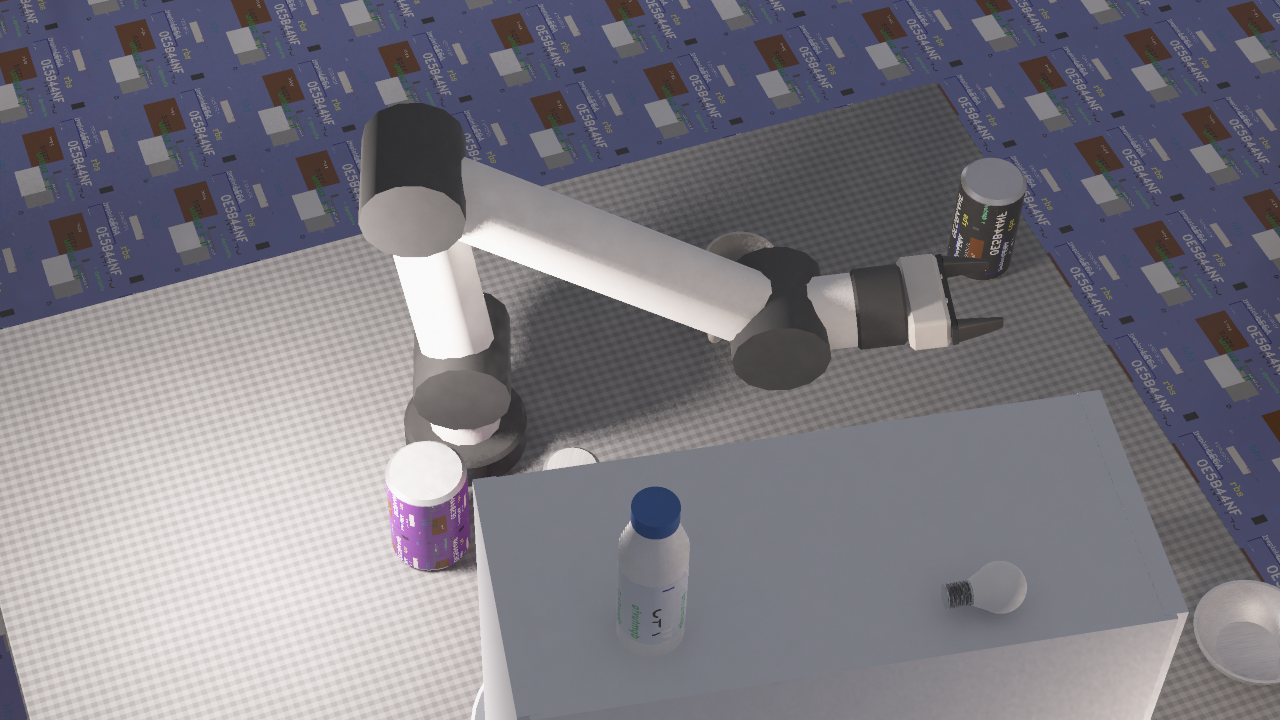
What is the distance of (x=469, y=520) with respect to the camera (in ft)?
7.38

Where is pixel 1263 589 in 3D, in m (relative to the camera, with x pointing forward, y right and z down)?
(2.227, 0.574, 0.211)

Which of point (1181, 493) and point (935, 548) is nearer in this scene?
point (935, 548)

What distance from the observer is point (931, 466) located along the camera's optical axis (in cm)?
163.9

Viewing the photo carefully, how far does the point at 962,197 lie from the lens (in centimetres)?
242.5

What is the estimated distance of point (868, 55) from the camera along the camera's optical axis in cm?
378.8

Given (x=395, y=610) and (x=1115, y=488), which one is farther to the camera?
(x=395, y=610)

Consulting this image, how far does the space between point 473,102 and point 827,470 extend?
2.15 metres

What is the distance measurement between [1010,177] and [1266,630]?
517 millimetres

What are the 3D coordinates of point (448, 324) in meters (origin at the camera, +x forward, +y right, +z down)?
(2.165, -0.171, -0.032)

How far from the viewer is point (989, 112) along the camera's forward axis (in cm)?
371.4

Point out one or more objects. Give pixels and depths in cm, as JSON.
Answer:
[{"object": "can", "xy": [987, 215], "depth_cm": 241.5}, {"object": "bowl", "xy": [1241, 630], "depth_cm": 222.8}]

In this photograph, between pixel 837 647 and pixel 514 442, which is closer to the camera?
pixel 837 647

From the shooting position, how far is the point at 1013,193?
240.9 centimetres

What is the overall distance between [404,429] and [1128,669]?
3.103 feet

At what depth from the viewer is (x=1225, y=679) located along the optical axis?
219.9cm

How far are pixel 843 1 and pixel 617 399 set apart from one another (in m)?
1.64

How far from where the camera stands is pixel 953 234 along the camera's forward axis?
2475mm
